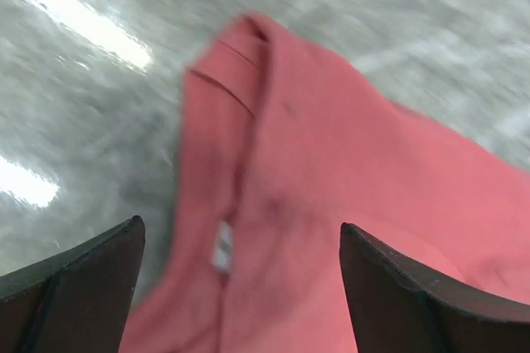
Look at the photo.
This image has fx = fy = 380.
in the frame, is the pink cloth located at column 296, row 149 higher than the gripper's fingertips Yes.
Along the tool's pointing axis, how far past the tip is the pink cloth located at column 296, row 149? About 0.068 metres.
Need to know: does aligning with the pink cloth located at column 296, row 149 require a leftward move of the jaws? No.
